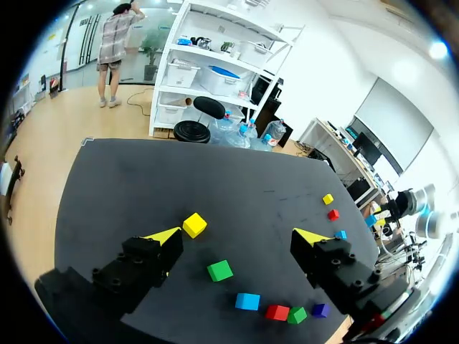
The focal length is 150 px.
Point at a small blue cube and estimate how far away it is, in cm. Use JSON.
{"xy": [246, 301], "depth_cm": 18.0}
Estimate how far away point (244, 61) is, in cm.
117.1
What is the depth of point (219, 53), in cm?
108.3
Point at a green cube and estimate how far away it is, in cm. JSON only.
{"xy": [219, 270], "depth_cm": 20.6}
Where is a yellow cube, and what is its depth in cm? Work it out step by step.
Position in the image: (195, 225)
Edge pixels: (187, 218), (201, 232)
Span in pixels = sqrt((201 - 187)^2 + (232 - 218)^2) = 20 px
Actual span: about 3.2 cm
Depth = focal length * actual span / span in pixels = 150 * 3.2 / 20 = 24.0 cm
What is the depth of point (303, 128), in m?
2.759
